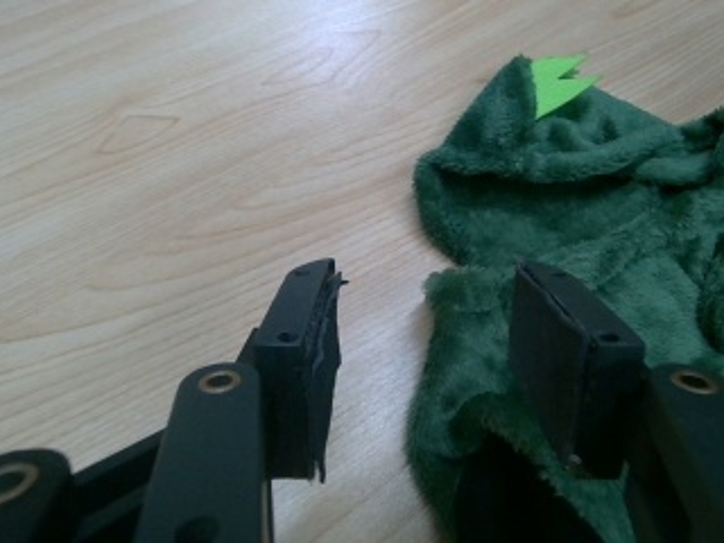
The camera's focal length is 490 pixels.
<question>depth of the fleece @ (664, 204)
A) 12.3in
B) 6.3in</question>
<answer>B)</answer>
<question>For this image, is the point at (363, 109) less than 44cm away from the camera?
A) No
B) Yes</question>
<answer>B)</answer>
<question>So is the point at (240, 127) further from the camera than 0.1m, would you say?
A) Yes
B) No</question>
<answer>A)</answer>
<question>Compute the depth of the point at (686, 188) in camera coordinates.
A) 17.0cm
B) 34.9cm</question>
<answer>A)</answer>
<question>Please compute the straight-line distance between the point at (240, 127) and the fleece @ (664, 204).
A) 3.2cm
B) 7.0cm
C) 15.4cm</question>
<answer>C)</answer>
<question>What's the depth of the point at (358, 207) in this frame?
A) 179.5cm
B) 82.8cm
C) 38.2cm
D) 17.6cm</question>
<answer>D)</answer>
